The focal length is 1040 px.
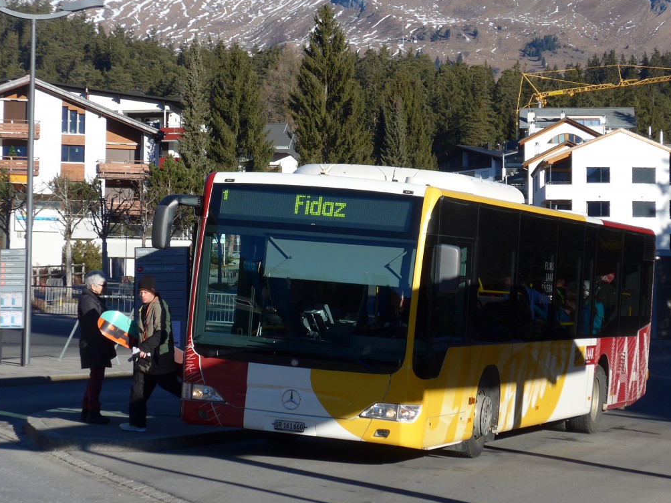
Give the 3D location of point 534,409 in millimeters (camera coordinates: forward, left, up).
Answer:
(12118, -2323, -1843)

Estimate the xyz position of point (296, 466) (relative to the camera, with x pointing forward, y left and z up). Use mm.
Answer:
(10061, 378, -2083)

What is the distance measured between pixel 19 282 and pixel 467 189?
36.7ft

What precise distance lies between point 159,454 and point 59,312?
30.7 metres

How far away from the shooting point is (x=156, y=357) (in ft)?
35.8

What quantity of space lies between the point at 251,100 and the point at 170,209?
192 ft

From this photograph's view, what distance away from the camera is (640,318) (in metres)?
16.3

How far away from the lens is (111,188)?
71263mm

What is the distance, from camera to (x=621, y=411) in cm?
1777

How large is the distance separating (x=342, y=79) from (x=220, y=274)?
59064 millimetres

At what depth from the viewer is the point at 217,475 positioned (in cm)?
928

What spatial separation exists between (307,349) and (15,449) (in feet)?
10.5

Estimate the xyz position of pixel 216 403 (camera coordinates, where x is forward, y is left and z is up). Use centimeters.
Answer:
(988, 113, -145)

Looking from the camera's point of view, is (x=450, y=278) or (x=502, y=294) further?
(x=502, y=294)

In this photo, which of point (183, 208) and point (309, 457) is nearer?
point (309, 457)

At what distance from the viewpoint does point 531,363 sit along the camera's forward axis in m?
11.9

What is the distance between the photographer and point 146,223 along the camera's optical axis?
54.5 meters

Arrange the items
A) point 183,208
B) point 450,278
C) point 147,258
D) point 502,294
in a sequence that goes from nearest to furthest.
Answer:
point 450,278 < point 502,294 < point 147,258 < point 183,208

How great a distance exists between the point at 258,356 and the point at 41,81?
62.6m

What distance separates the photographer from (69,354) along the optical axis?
2408 cm

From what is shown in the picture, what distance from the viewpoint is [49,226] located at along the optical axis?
60703 millimetres

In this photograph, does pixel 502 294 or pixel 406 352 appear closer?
pixel 406 352

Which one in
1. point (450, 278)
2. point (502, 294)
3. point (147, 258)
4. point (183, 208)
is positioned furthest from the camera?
point (183, 208)
